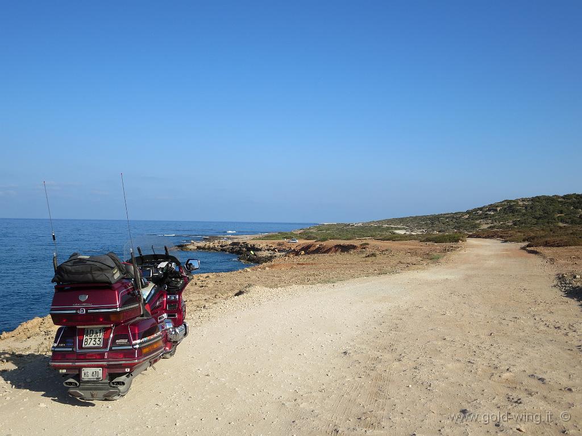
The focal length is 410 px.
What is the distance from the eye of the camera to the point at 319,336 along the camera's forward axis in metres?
8.21

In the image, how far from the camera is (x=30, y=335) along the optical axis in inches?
390

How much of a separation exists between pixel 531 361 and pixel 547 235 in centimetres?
3087

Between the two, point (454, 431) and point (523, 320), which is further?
point (523, 320)

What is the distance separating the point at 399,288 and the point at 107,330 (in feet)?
34.3

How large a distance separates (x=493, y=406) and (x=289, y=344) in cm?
369

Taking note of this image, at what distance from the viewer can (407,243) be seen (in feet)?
112

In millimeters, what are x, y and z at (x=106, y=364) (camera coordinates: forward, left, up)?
(4914, 2188, -1736)

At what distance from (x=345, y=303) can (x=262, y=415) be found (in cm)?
665

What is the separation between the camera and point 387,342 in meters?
7.74

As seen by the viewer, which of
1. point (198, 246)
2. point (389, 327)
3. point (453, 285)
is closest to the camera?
point (389, 327)

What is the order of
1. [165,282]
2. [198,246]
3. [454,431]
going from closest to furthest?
[454,431] → [165,282] → [198,246]

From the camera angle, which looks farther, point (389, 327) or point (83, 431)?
point (389, 327)

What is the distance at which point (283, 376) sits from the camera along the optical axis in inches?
241

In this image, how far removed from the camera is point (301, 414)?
4.93 m

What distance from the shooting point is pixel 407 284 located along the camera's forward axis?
572 inches

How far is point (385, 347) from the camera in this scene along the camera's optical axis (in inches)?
293

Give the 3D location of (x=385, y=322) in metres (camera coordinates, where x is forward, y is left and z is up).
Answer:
(9.31, -2.11, -2.34)

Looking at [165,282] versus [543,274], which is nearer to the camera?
[165,282]

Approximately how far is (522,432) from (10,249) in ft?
155

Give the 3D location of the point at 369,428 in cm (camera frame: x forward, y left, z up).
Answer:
(449, -85, -228)

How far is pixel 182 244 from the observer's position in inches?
2395

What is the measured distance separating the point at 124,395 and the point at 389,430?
3.31 meters
